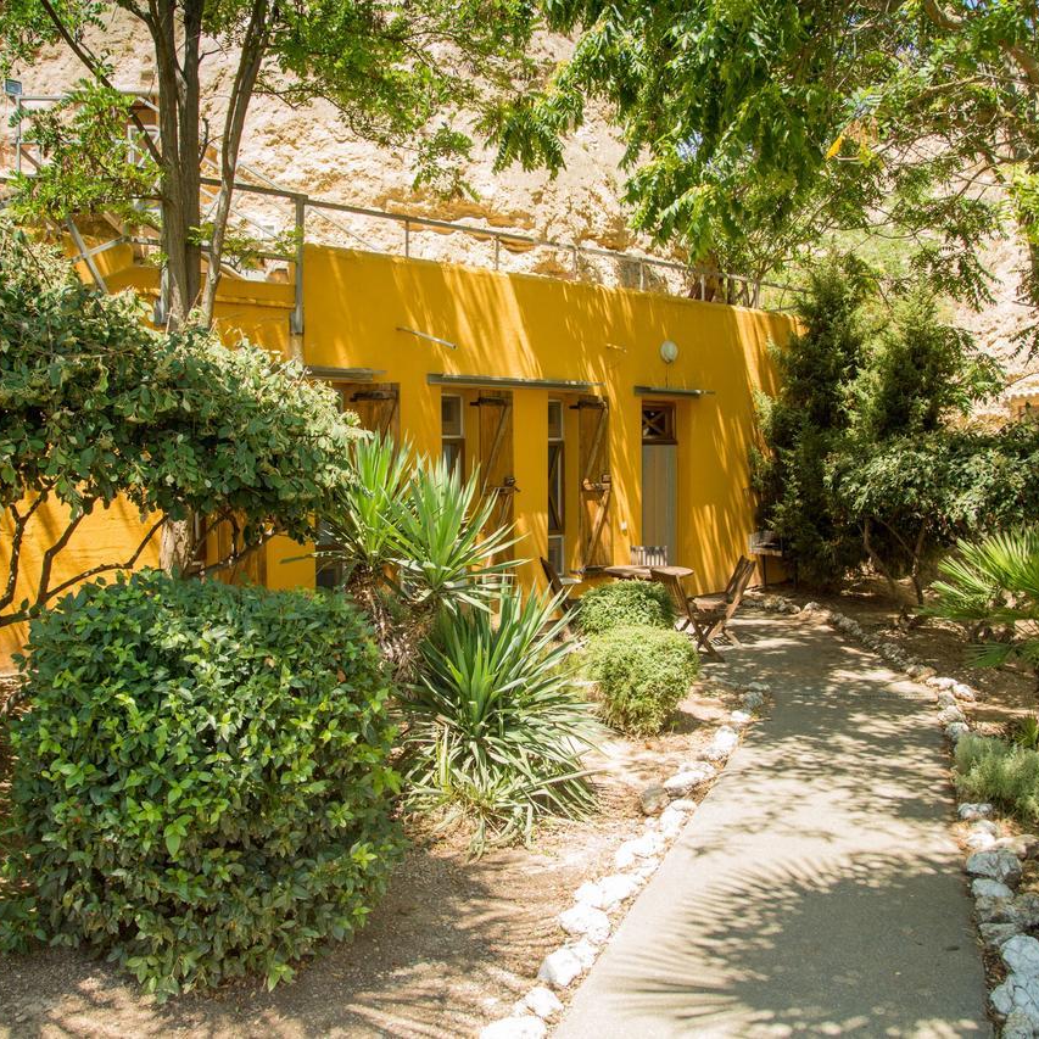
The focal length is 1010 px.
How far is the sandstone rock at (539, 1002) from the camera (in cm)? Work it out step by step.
Edges: (532, 988), (559, 1014)
Physical size ≈ 13.8 cm
Size in pixels = √((559 - 532)² + (1014 - 988)²) = 37 px
Distance = focal length × physical size / size in pixels = 1010 × 13.8 / 37 = 376.7 cm
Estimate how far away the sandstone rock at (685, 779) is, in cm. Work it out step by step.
Edges: (669, 796), (711, 767)
Physical size ≈ 31.1 cm
Size in pixels = √((711 - 669)² + (796 - 767)²) = 51 px
Distance = focal length × physical size / size in pixels = 1010 × 31.1 / 51 = 615.9 cm
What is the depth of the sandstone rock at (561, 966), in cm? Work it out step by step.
Edges: (540, 981), (573, 950)
Physical size ≈ 17.6 cm
Size in pixels = √((573 - 540)² + (981 - 950)²) = 45 px
Distance = focal length × physical size / size in pixels = 1010 × 17.6 / 45 = 395.0 cm
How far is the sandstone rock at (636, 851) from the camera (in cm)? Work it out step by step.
Edges: (613, 860), (664, 839)
Physical size ≈ 28.1 cm
Size in pixels = √((664 - 613)² + (860 - 839)²) = 55 px
Distance = focal length × physical size / size in pixels = 1010 × 28.1 / 55 = 516.0 cm
